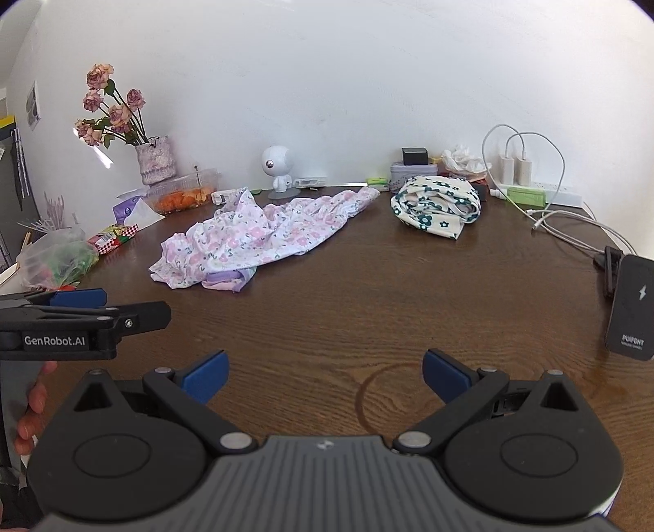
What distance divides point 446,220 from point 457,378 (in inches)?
15.97

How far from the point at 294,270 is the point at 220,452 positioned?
36.4 cm

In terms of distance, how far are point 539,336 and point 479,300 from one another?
0.08m

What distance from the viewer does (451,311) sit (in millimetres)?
294

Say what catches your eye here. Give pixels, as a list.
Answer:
- charger stand (632,311)

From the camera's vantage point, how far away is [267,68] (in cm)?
66.3

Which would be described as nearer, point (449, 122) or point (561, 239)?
point (561, 239)

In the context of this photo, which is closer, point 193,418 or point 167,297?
point 193,418

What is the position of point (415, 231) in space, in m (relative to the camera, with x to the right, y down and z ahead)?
(0.141, -0.072, 0.467)

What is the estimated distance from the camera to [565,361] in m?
0.20

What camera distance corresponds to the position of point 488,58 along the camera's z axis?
0.46m

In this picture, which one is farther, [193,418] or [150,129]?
[150,129]

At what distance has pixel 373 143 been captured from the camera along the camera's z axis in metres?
0.68

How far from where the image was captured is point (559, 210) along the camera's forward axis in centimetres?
47.9

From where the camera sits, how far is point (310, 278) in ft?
1.28

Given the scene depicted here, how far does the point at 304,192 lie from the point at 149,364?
0.58 metres

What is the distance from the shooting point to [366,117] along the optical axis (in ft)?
2.14

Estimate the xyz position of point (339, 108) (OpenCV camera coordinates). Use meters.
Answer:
(0.030, -0.412, 0.664)
